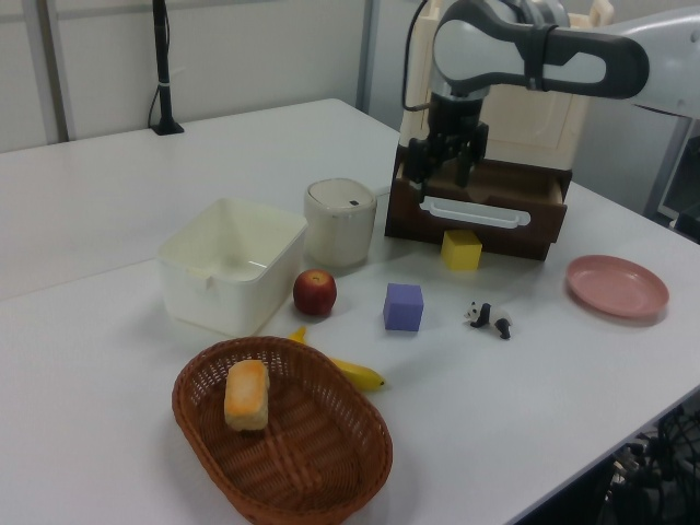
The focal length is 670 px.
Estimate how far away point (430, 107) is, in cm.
94.7
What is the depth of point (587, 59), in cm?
65.5
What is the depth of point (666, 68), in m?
0.627
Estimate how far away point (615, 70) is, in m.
0.642
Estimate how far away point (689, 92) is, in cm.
62.6
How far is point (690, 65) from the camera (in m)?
0.616
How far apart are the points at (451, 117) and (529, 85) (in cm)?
21.9
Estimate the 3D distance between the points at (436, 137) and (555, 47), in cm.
29.0
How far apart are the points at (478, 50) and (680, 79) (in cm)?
20.8
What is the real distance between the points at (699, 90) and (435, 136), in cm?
38.8
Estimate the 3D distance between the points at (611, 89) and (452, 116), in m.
0.295
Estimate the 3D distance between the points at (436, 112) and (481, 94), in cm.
6.6
